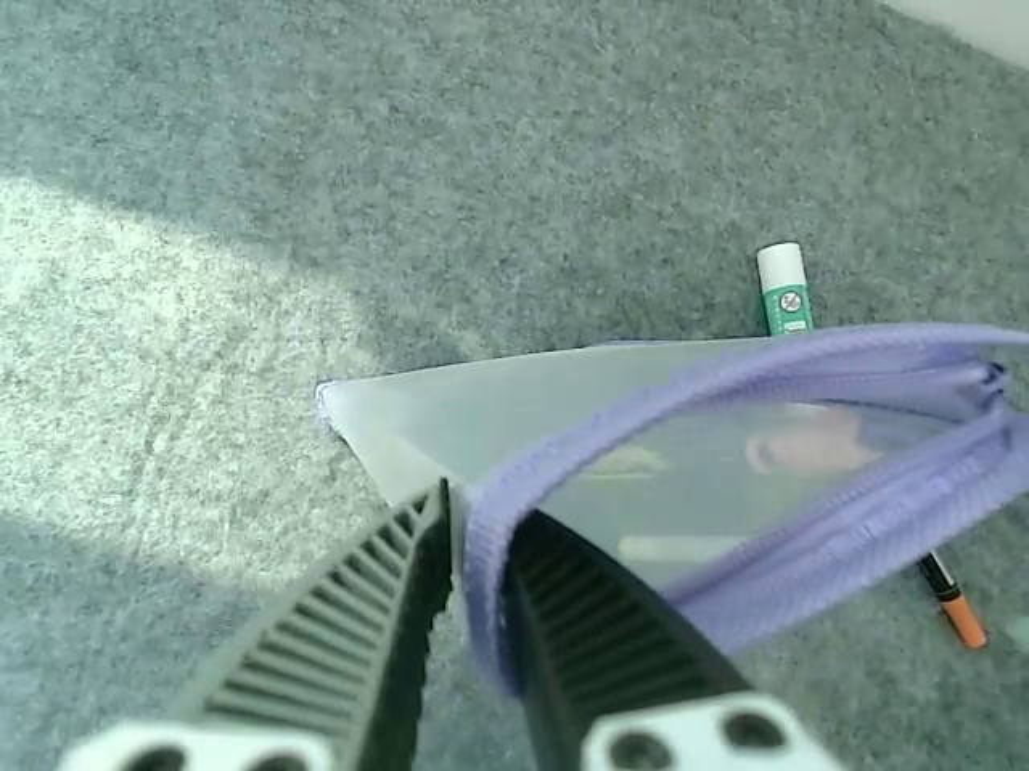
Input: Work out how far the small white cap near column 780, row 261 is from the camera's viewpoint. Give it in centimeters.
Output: 34.0 cm
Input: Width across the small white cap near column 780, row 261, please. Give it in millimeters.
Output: 20 mm
